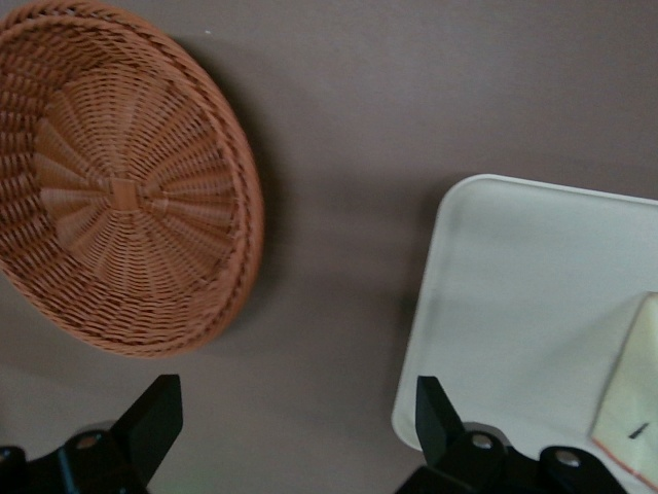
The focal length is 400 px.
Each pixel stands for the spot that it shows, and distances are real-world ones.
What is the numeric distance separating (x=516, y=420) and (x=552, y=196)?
204mm

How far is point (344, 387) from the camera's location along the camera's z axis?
392mm

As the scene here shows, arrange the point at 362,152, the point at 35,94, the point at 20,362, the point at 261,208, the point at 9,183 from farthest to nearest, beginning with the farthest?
the point at 20,362, the point at 9,183, the point at 35,94, the point at 362,152, the point at 261,208

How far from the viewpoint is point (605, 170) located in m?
0.28

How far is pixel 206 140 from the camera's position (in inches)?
12.91

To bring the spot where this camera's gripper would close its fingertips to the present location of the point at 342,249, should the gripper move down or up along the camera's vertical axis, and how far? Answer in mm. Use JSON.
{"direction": "up", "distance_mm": 55}

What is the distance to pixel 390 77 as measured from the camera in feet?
0.97

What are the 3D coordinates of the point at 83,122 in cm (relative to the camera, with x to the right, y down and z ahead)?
(-21.8, -11.4, 34.8)

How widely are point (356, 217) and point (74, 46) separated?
0.26 meters

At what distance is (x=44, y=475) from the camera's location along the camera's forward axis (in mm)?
98

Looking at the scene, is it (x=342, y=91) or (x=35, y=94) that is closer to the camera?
(x=342, y=91)

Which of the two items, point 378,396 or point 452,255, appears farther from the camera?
point 378,396

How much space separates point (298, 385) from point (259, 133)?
247 millimetres

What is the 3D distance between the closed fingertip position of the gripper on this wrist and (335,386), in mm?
245

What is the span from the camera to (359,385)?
0.39 m

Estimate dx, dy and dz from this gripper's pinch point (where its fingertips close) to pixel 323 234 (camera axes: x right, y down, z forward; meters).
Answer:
(0.005, -0.068, 0.183)

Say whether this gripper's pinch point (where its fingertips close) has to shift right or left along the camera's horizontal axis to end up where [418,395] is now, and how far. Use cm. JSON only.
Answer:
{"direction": "right", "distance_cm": 4.3}

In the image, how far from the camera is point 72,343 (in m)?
0.46

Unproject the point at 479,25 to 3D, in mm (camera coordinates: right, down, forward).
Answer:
(102, -156, 273)

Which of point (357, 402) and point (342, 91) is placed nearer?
point (342, 91)

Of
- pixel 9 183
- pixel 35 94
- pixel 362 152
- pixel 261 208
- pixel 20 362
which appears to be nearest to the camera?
pixel 261 208

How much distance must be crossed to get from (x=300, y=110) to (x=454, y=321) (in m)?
0.22

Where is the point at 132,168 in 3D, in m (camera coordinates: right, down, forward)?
(-0.177, -0.074, 0.351)

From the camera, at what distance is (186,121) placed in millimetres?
328

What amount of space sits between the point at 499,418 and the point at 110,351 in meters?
0.37

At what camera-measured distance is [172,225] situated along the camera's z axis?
1.190 feet

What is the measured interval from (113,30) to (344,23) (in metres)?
0.16
